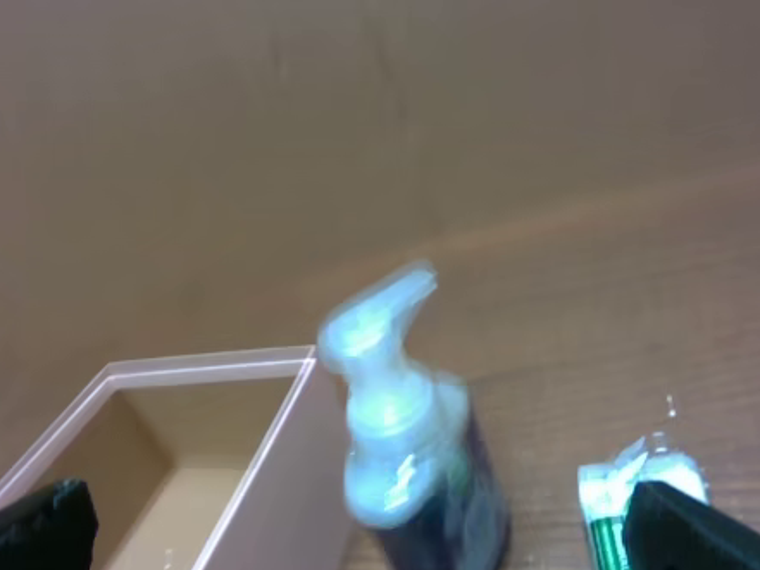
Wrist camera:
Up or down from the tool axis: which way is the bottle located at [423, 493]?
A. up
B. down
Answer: B
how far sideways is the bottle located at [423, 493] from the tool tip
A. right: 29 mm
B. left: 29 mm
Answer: A
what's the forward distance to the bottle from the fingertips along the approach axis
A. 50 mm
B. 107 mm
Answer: B
